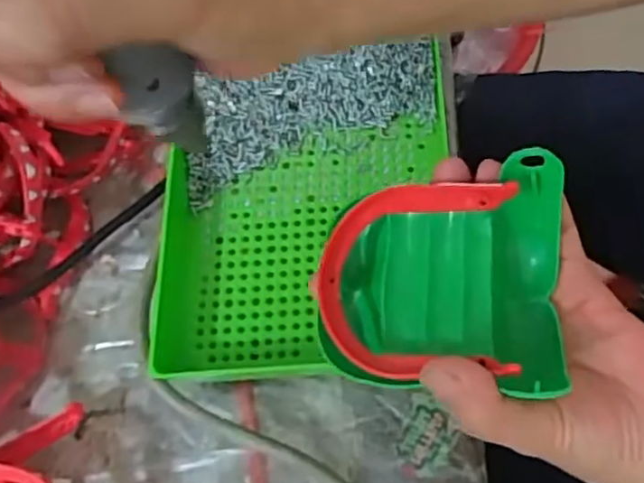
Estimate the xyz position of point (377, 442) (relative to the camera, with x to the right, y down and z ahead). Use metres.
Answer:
(0.029, 0.099, 0.359)

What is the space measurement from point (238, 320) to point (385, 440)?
9.7 cm

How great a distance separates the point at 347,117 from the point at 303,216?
6.3cm

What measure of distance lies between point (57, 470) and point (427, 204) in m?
0.234

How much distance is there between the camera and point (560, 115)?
18.62 inches

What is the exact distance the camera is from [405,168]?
39.2 centimetres

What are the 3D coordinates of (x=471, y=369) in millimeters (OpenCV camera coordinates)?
(53, 45, 246)

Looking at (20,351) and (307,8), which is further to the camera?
(20,351)

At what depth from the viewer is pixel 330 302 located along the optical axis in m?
0.283

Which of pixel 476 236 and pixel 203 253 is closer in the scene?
pixel 476 236

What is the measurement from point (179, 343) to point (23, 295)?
0.090 m

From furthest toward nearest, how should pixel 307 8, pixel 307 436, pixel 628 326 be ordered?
pixel 307 436 > pixel 628 326 > pixel 307 8

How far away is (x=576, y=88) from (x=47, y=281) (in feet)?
1.188

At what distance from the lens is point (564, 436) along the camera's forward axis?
260 millimetres

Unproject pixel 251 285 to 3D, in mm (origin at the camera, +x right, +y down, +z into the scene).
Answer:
(-35, 22, 385)

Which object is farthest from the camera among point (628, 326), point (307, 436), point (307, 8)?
point (307, 436)

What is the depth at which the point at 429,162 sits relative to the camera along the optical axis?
0.390 meters

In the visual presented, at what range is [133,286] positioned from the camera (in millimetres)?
411

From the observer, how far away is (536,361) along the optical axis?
0.927ft

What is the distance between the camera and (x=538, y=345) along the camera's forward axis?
0.286 meters

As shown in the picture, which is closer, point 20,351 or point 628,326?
point 628,326

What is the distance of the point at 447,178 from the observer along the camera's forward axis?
10.90 inches

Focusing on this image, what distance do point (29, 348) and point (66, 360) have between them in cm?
1.9
